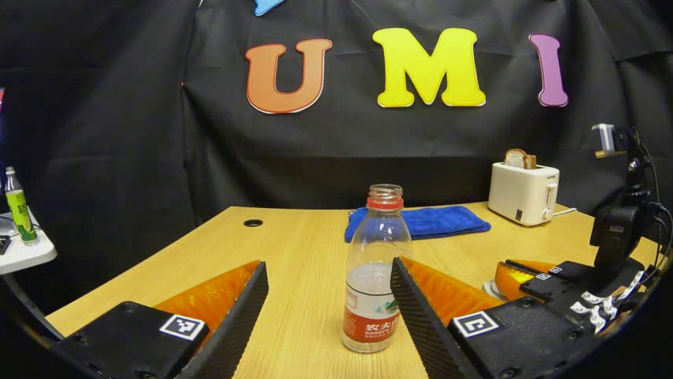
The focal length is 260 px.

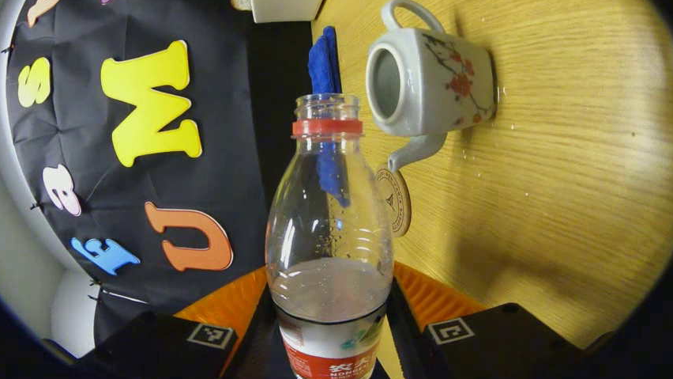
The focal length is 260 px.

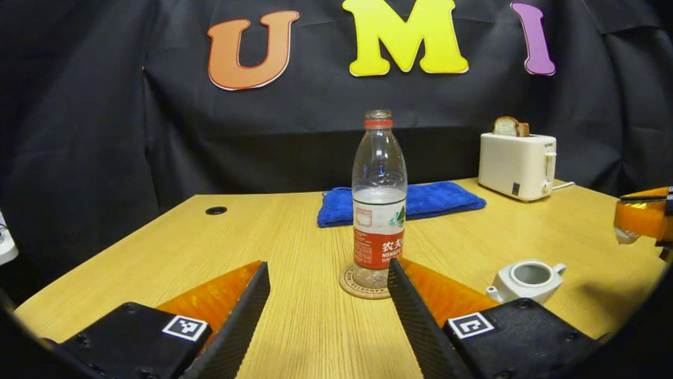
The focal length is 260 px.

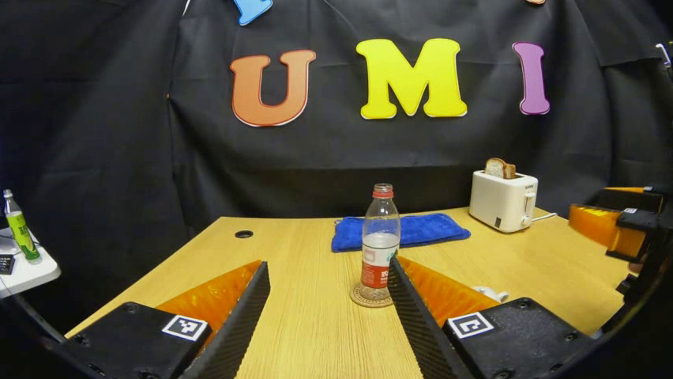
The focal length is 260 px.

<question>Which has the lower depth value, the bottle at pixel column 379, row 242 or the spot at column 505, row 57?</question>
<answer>The bottle at pixel column 379, row 242</answer>
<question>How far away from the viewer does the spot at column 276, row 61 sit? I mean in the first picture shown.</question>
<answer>691 mm</answer>
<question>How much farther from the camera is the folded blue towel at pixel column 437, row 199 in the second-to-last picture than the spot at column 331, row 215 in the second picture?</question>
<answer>391 mm</answer>
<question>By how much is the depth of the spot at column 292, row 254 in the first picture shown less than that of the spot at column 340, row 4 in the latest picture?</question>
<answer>157 mm</answer>
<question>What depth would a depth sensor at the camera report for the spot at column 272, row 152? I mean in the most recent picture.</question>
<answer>749 mm</answer>
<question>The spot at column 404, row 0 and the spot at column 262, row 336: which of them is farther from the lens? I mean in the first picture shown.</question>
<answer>The spot at column 404, row 0</answer>
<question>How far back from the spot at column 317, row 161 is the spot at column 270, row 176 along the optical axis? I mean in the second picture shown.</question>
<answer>535 mm</answer>
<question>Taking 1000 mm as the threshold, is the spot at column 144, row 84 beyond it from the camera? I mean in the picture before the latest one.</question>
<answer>No</answer>
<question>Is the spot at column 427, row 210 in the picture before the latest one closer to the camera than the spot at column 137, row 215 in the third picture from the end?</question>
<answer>Yes</answer>
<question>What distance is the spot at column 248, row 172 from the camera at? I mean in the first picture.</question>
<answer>771 mm</answer>
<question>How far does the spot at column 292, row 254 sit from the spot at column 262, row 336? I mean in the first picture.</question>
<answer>234 mm</answer>
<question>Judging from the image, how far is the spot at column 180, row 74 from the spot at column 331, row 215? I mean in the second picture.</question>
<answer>636 mm</answer>
